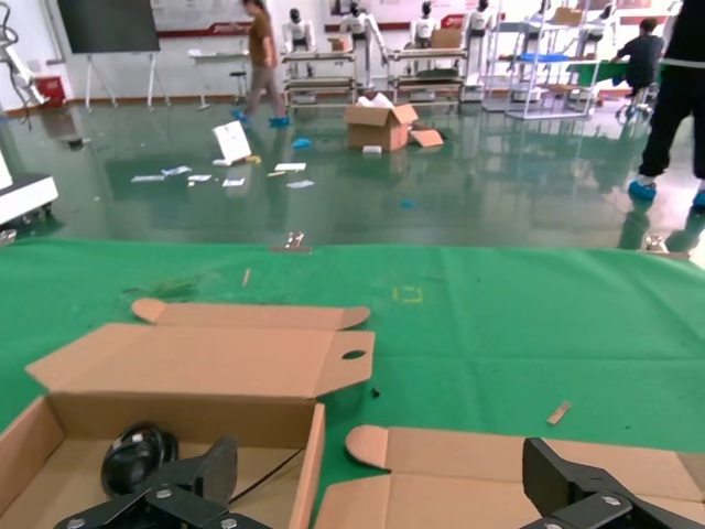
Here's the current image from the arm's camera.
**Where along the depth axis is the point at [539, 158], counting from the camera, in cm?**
Roughly 411.8 centimetres

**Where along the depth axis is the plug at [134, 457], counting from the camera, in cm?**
Roughly 33.0 centimetres

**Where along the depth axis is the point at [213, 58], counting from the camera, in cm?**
Roughly 633.9 centimetres

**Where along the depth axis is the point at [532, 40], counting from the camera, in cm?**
Roughly 571.8 centimetres

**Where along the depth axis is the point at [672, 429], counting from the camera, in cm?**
Roughly 38.2 centimetres

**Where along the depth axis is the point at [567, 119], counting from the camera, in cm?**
Roughly 567.0 centimetres

